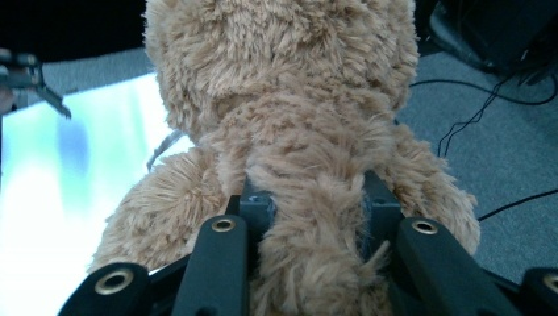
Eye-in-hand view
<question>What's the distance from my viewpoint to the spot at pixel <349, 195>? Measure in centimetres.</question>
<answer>8.0 cm</answer>
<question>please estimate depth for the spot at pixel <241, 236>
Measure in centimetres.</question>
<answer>6.7 cm</answer>
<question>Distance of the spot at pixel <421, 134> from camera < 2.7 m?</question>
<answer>yes</answer>
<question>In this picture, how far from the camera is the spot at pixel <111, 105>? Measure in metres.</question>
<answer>0.486 m</answer>
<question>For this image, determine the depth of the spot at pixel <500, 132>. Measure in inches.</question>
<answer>49.6 in</answer>
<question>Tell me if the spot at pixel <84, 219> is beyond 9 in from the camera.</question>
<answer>yes</answer>
